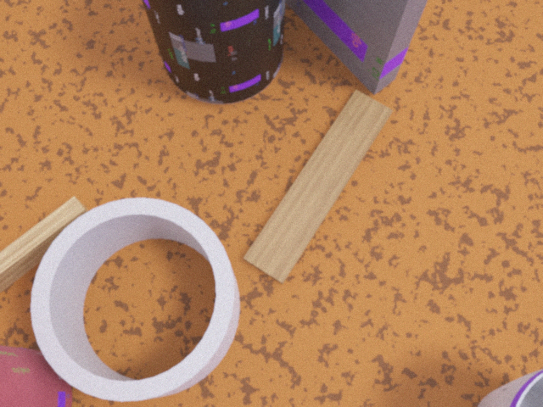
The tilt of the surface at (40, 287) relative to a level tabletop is 0 deg.
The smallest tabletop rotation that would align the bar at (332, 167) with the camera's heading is 33 deg.
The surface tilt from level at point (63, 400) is 90 deg.
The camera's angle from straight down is 17 deg.
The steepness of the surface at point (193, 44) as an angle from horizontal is 90 deg.
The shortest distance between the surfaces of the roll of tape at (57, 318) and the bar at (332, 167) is 0.008 meters.
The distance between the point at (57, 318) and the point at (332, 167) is 0.164 meters.
